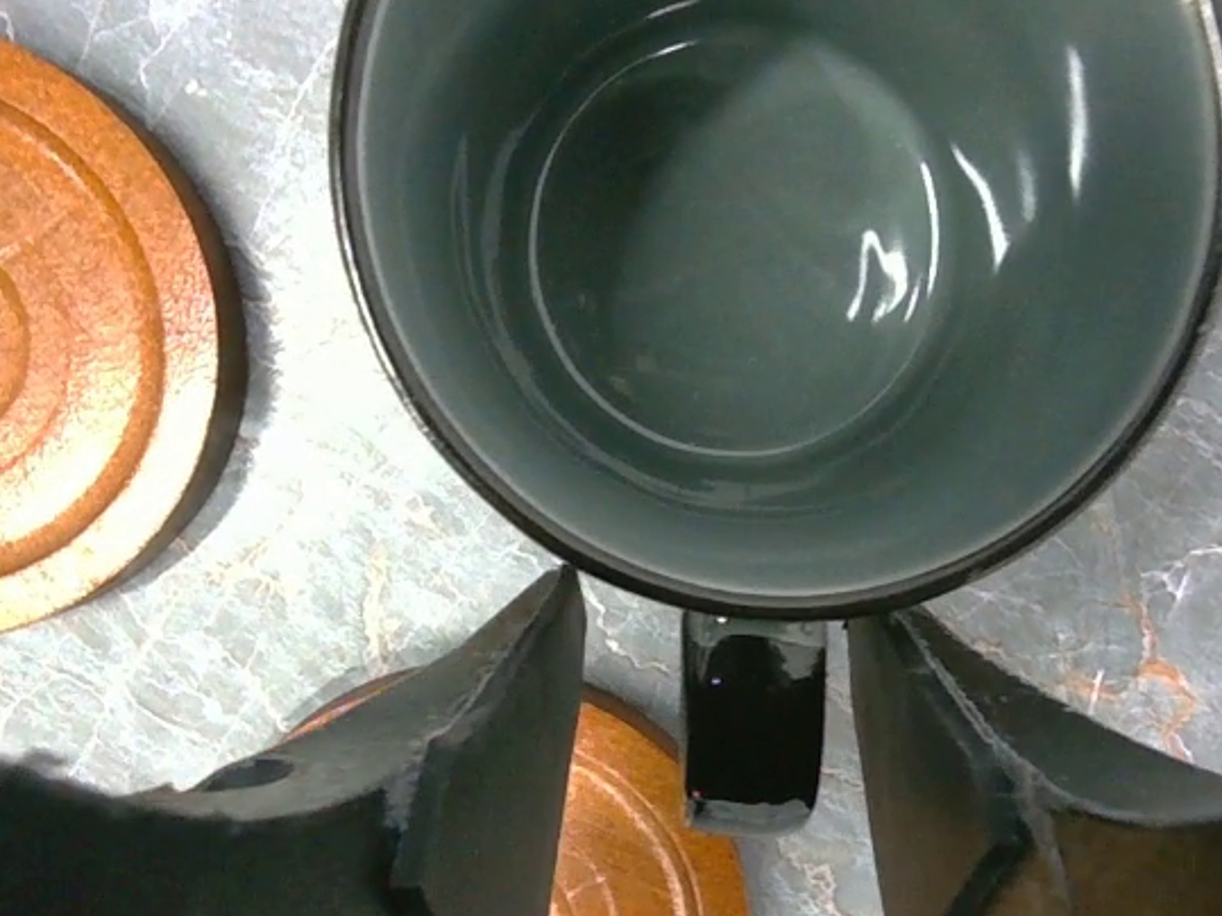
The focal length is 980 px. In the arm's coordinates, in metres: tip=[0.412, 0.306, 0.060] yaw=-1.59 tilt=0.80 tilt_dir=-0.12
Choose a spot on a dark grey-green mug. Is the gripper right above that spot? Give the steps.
Dark grey-green mug: pixel (787, 187)
Going straight down, the gripper lands at: (714, 589)
Offset right in the picture ≈ 0.012 m
Offset up in the picture ≈ 0.061 m
Picture right, in the arm's axes = (cos(yaw), sin(yaw)) = (cos(-1.59), sin(-1.59)) = (-0.019, -1.000)
Picture up, in the arm's axes = (-sin(yaw), cos(yaw)) = (1.000, -0.019)
Move = offset right × picture right + offset up × picture up = 0.012 × (-0.019, -1.000) + 0.061 × (1.000, -0.019) = (0.061, -0.013) m
New position = tip + move = (0.412, 0.306) + (0.061, -0.013) = (0.473, 0.293) m
Distance to move = √(0.061² + (-0.013)²) = 0.062 m
Lined up (within 0.02 m)? 0.062 ≥ 0.02, so no
